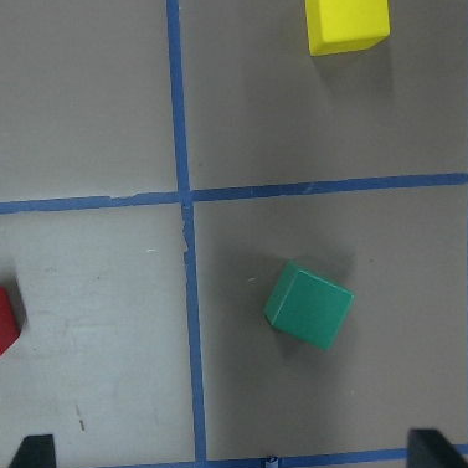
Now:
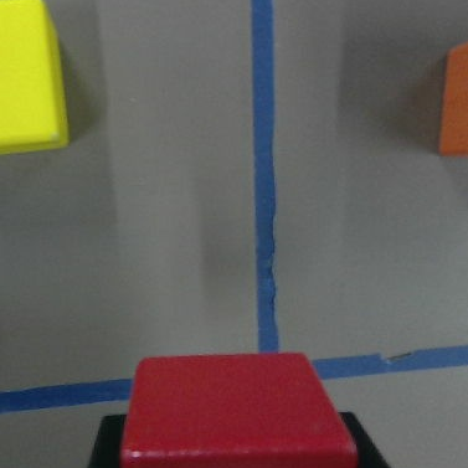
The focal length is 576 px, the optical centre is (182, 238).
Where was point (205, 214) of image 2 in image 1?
[441, 84]
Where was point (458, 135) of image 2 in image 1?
out of view
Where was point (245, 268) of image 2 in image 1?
[462, 115]
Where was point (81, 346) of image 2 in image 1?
[372, 157]
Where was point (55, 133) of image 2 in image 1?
[388, 31]
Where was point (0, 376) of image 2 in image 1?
[329, 173]
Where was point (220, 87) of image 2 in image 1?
[451, 14]
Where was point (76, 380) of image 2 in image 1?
[368, 176]
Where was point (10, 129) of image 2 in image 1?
[369, 30]
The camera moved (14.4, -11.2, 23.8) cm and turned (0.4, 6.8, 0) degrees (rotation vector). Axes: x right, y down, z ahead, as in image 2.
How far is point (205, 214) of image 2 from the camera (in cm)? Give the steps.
Same point in image 1: (441, 84)
Lens distortion: small
Corrected for the turn = (441, 84) rotated by (-0.4, -6.8, 0) degrees = (362, 95)
Disparity in x = 362 - 205 = 157 px
Pixels from centre = 362 - 182 = 180 px
Depth = (focal length * move right - pixels from centre * move ahead) / disparity = (576 * 14.4 - 180 * 23.8) / 157 = (8294.4 - 4284) / 157 = 4010.4 / 157 = 25.5 cm
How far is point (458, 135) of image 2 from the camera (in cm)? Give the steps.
Same point in image 1: out of view, so can't triangulate
Depth ≈ 25.1 cm
